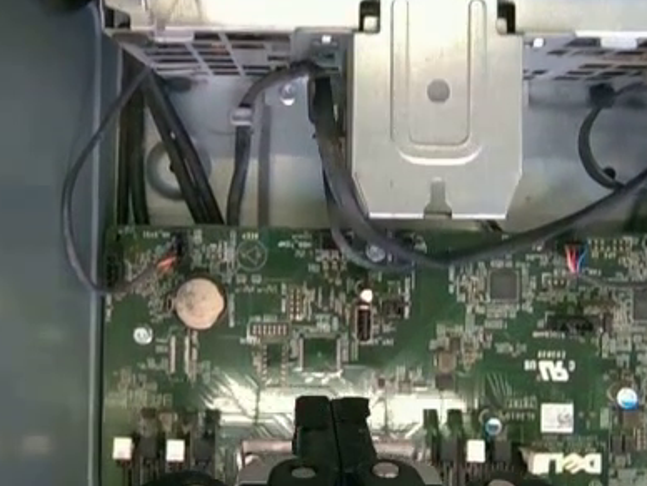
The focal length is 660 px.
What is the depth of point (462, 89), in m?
0.187
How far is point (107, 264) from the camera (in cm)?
26.4
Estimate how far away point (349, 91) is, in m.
0.192
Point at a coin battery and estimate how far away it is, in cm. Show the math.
Position in the image: (199, 298)
Edges: (199, 276), (199, 329)
Span in the image = 329 - 276 = 53 px
True span ~ 2.1 cm
Depth = focal length * true span / span in the image = 660 * 2.1 / 53 = 26.2 cm
